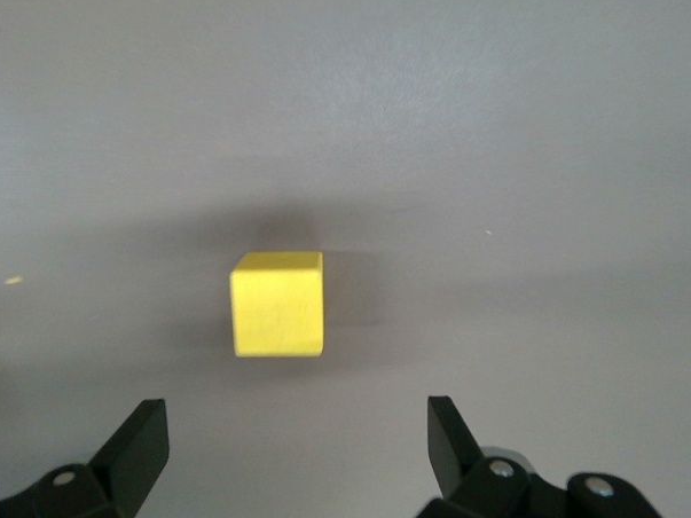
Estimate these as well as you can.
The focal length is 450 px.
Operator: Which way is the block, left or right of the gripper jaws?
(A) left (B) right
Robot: (A) left
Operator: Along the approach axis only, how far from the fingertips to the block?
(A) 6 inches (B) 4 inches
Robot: (B) 4 inches
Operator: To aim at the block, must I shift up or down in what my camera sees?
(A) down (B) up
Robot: (B) up
